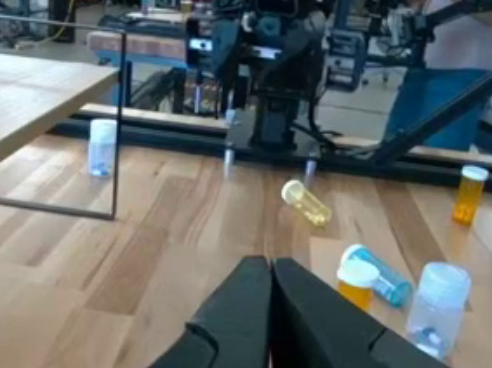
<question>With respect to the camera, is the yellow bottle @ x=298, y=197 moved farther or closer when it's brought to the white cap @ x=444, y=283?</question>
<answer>closer</answer>
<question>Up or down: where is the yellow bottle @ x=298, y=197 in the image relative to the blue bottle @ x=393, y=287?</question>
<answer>up</answer>
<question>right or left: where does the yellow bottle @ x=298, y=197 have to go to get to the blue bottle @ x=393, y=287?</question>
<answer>right</answer>
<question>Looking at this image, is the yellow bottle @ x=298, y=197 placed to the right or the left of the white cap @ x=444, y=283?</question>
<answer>left</answer>
